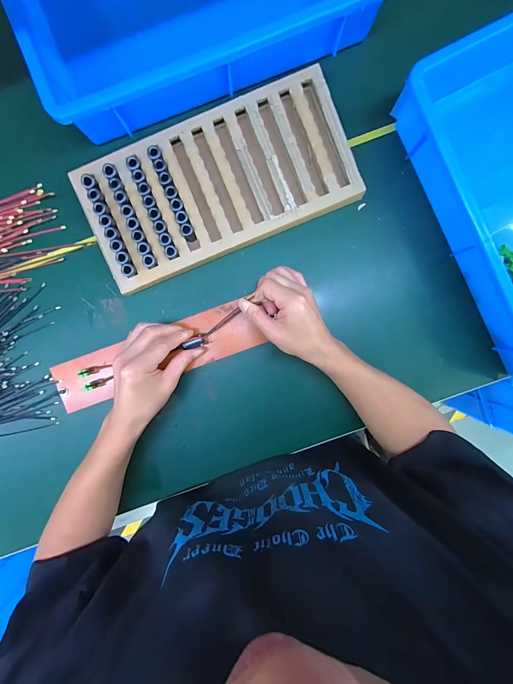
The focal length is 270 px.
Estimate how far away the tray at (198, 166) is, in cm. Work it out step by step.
Endpoints: (93, 233), (343, 128)
True size ≈ 37.8 cm
Size in pixels = sqrt((343 - 93)^2 + (233 - 128)^2) = 271 px
Depth = focal length * true size / size in pixels = 270 * 37.8 / 271 = 37.7 cm
